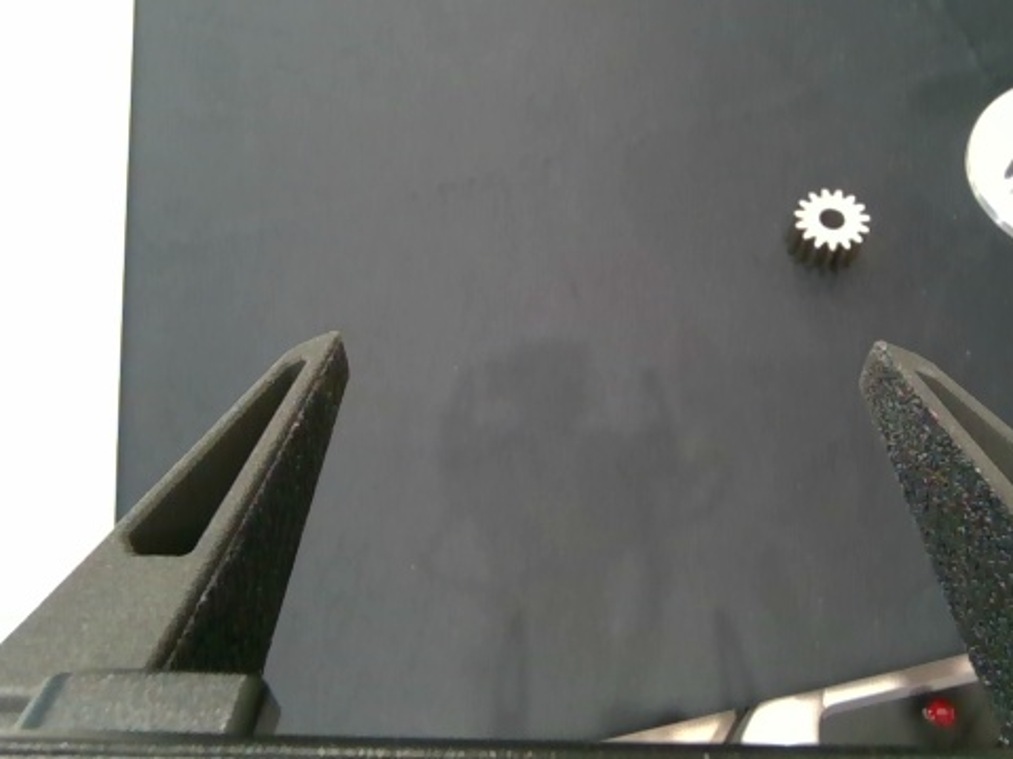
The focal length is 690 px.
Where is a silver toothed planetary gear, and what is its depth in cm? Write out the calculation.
Location: (828, 232)
Endpoints: (792, 228), (868, 228)
Size in the image = 868 − 792 = 76 px
True size ≈ 4.3 cm
Depth = focal length × true size ÷ size in the image = 690 × 4.3 ÷ 76 = 39.0 cm
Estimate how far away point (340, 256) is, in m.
0.456
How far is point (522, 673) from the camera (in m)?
0.349
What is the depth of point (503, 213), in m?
0.457
